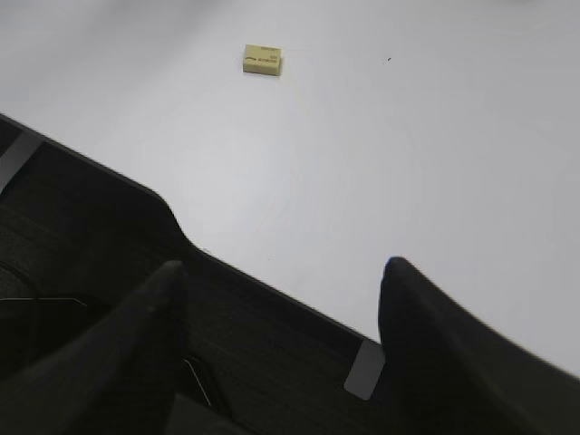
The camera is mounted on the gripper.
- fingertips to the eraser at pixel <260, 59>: 0.299 meters.
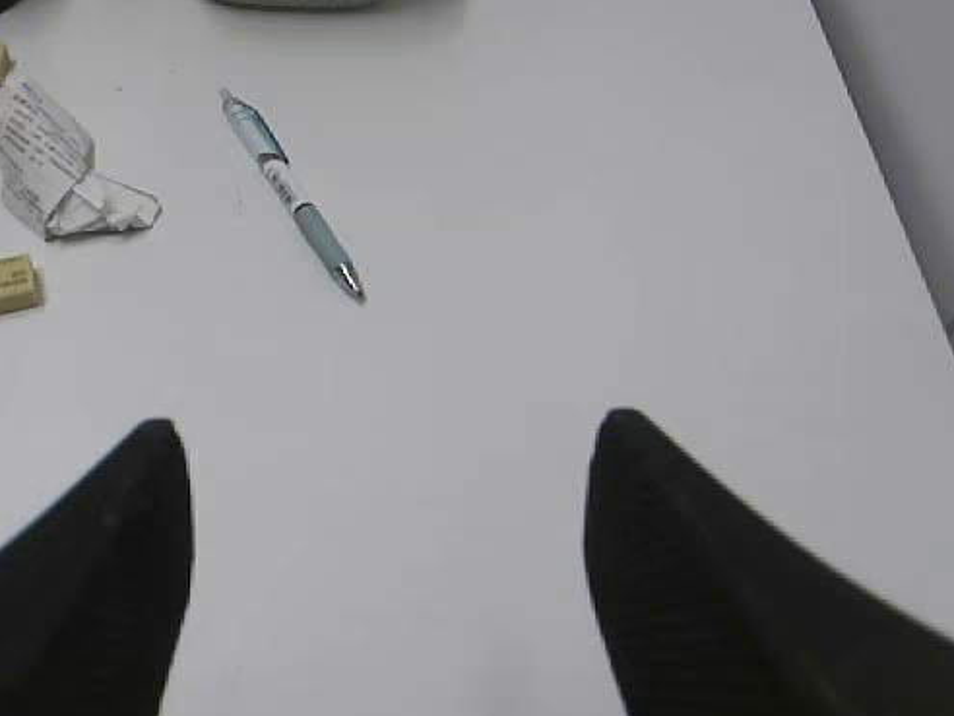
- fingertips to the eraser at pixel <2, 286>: 0.324 meters.
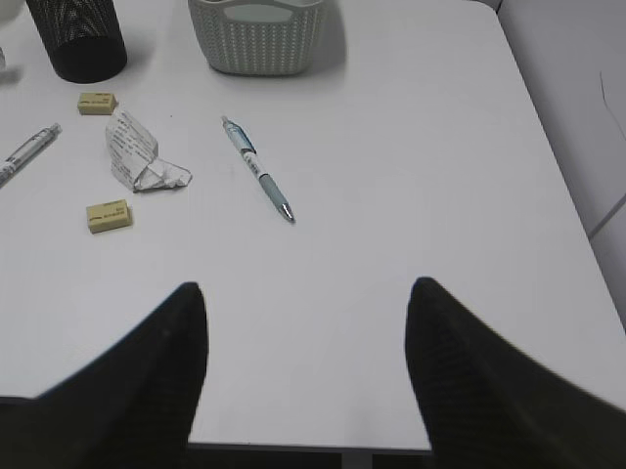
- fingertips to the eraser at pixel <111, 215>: 0.324 meters.
